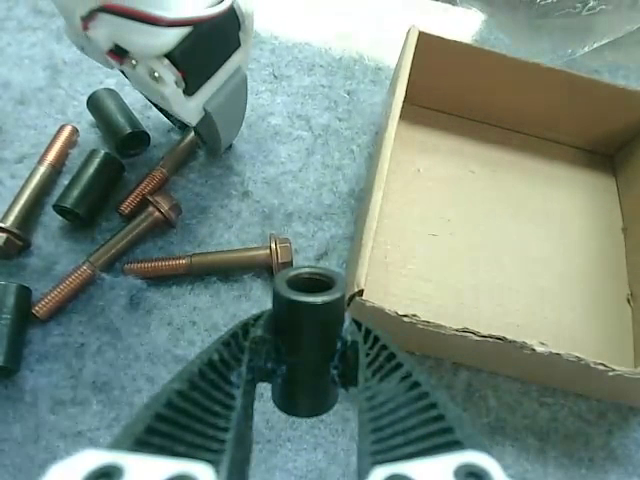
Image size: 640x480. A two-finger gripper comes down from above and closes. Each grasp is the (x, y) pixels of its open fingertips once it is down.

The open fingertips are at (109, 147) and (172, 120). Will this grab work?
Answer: No

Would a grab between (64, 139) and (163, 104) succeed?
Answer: Yes

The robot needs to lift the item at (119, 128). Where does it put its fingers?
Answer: [[77, 143], [157, 110]]

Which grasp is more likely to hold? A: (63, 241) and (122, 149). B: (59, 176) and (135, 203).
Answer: B

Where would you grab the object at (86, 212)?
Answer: [[57, 180], [133, 204]]

